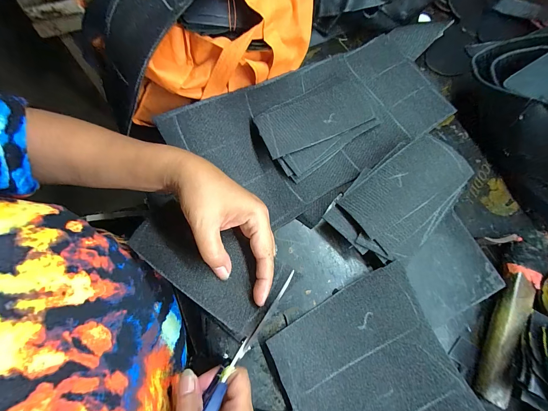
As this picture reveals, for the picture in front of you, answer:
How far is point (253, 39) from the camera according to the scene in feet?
1.052

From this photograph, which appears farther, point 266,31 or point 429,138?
point 429,138

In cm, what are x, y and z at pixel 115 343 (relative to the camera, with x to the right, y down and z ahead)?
(-12.7, 11.0, 21.3)

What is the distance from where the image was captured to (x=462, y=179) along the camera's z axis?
366 mm

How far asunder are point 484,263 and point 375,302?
155 millimetres

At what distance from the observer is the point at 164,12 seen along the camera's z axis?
279 millimetres

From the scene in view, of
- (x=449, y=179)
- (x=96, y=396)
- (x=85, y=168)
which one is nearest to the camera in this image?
(x=96, y=396)

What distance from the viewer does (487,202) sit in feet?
1.313

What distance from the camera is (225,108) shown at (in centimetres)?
36.5

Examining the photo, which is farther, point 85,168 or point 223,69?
point 223,69

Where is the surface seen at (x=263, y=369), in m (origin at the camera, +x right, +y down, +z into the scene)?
(-0.012, 0.192, 0.313)

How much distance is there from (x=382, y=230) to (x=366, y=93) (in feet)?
0.770

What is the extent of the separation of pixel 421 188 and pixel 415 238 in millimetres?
68

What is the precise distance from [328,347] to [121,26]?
0.444m

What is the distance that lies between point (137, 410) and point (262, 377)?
146mm

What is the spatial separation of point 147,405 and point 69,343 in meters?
0.090

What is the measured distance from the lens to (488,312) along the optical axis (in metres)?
0.348

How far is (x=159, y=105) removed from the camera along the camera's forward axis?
385 millimetres

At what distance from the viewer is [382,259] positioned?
0.336 m

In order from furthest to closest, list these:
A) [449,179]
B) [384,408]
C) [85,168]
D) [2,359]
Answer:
[449,179]
[384,408]
[85,168]
[2,359]

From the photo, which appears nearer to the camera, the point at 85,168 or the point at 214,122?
the point at 85,168

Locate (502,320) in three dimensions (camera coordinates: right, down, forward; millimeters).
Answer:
(276, 139, 322)

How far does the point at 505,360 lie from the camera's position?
302 millimetres
